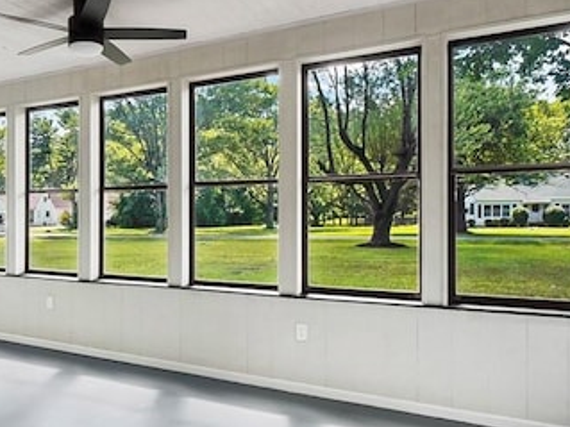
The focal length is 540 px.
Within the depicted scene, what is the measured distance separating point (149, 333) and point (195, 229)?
1087mm

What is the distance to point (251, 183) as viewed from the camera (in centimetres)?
477

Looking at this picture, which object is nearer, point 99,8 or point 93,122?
point 99,8

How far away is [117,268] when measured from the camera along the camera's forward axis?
537 cm

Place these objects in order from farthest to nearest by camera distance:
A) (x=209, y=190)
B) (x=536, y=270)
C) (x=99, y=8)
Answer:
(x=209, y=190) → (x=536, y=270) → (x=99, y=8)

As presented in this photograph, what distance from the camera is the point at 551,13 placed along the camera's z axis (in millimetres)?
3830

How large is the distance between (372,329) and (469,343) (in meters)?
0.64

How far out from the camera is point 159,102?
515cm

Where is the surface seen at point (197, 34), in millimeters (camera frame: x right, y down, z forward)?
(-766, -1522, 4563)

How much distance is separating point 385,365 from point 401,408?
1.03ft

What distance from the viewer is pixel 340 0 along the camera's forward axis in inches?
159

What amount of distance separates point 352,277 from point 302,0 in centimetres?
213

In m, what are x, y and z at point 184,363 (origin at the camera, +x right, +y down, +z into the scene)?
(-0.93, 1.37, 4.80)

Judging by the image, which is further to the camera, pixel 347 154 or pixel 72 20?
pixel 347 154

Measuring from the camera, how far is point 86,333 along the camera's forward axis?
17.2 ft

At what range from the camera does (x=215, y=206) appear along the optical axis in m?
4.94

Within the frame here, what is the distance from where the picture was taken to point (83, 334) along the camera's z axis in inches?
207

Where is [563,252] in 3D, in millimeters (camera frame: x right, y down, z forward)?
(1799, 268, 3943)

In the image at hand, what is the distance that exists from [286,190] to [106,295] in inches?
85.3

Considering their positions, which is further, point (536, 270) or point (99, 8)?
point (536, 270)

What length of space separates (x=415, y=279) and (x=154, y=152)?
2.65 metres

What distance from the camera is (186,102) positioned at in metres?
4.96

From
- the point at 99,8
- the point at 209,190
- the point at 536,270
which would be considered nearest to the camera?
the point at 99,8
